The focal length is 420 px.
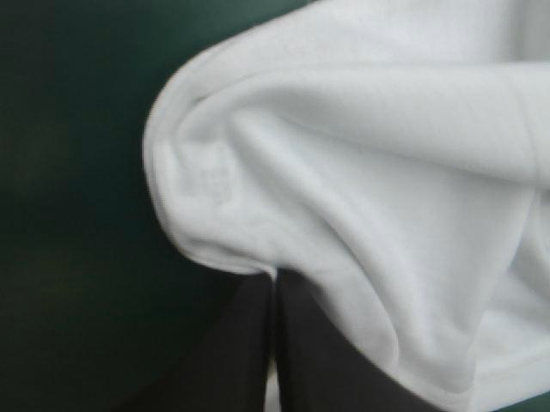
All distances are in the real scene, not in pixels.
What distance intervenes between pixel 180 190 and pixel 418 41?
0.216 feet

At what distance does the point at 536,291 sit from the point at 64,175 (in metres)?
0.139

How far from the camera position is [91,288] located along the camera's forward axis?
112 mm

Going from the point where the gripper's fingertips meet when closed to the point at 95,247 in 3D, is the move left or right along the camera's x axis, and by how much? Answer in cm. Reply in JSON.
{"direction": "left", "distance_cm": 4.6}

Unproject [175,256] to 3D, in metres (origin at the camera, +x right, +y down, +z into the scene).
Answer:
(-0.025, 0.019, 0.113)

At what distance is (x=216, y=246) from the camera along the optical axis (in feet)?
0.348

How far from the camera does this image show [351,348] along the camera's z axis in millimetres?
77

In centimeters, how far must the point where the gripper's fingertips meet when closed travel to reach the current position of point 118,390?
5.4

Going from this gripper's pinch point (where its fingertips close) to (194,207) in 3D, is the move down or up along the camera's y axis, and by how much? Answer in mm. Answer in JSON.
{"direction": "up", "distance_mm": 26}

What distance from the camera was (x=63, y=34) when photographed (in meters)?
0.092

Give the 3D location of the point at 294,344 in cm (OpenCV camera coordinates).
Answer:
(0.4, 2.9, 7.8)

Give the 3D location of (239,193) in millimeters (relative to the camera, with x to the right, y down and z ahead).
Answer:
(-8, 2, 103)

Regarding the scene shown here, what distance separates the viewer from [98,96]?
0.097 meters

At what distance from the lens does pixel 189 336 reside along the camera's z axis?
12.3 cm

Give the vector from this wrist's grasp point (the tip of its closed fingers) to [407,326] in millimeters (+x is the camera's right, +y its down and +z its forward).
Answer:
(38, 10, 6)

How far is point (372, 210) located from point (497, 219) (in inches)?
1.43

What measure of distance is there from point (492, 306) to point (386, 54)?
0.088m

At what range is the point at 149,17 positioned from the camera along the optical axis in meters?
0.094

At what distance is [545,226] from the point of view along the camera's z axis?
0.124 meters

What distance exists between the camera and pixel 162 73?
0.322 ft

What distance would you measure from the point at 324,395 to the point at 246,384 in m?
0.012

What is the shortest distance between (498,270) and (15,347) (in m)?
0.134
